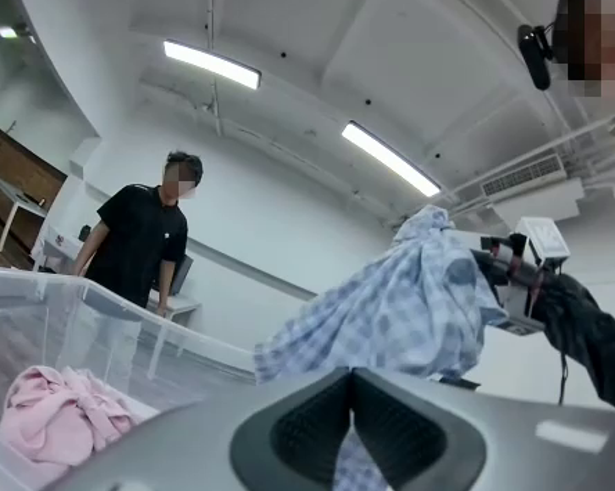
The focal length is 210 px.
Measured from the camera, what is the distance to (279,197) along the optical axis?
307.2 centimetres

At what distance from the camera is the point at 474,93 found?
1.347 m

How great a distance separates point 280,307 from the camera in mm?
2829

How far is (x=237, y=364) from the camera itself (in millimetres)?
2551

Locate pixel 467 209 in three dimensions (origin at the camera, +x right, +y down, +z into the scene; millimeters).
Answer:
(2081, -524, 2254)

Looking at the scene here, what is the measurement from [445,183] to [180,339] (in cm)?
404.1

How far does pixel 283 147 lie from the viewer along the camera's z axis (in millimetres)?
2737

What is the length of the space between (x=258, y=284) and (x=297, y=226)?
980 mm

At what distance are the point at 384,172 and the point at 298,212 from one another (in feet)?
4.462

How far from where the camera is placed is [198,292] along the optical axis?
2.648 m

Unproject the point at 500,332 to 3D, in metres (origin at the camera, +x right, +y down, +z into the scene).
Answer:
(2.076, 0.945, 1.558)

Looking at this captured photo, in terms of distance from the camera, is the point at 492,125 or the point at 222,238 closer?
the point at 492,125

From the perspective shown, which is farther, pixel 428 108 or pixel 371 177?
pixel 371 177

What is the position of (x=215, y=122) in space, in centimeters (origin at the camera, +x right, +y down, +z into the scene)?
(-140.2, -181.0, 285.6)

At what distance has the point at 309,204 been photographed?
10.361 feet

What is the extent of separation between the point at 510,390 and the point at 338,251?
9.154ft

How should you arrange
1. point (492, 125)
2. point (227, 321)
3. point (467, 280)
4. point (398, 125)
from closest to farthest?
point (467, 280)
point (492, 125)
point (398, 125)
point (227, 321)

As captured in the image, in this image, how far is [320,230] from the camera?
3.117 metres

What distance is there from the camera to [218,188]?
2895 millimetres

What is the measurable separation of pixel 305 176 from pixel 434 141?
1.903m

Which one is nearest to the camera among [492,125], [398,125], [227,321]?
[492,125]

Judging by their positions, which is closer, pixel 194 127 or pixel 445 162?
pixel 445 162

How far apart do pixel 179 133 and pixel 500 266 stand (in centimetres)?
391.9
